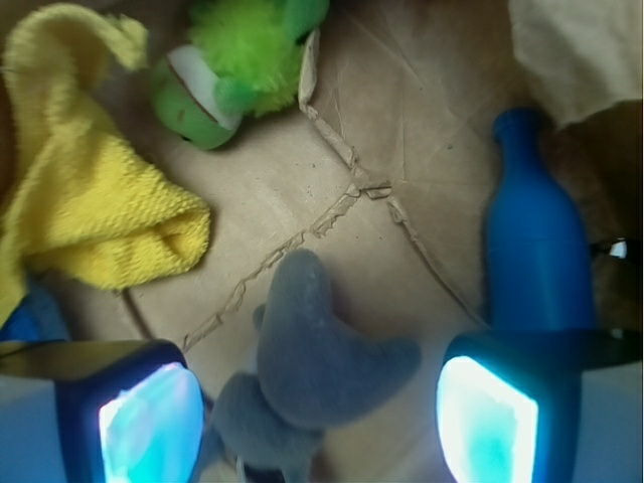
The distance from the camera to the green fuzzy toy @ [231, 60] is 107 mm.
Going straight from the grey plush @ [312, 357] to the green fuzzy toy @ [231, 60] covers 97 mm.
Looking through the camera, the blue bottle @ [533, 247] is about 107 mm away.
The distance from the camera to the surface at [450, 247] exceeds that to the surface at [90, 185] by 32 mm.
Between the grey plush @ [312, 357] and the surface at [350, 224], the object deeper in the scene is the surface at [350, 224].
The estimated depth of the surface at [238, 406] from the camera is 100 mm.
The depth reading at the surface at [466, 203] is 137 mm.
